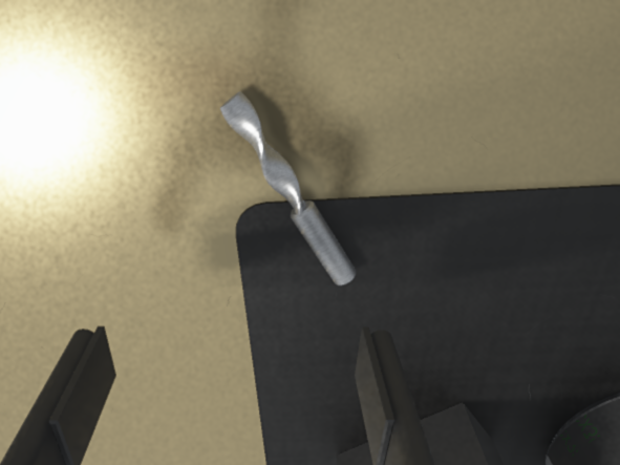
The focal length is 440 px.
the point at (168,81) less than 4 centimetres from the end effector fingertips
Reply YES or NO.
NO
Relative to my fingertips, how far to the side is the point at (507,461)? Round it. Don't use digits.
Right thirteen centimetres
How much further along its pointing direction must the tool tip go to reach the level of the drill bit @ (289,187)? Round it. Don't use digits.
Three centimetres
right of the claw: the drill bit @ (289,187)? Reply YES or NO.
YES
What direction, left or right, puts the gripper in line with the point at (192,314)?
Left
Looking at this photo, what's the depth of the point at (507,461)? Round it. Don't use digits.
Twenty-three centimetres
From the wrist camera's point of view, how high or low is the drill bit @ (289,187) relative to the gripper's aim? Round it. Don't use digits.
Up four centimetres
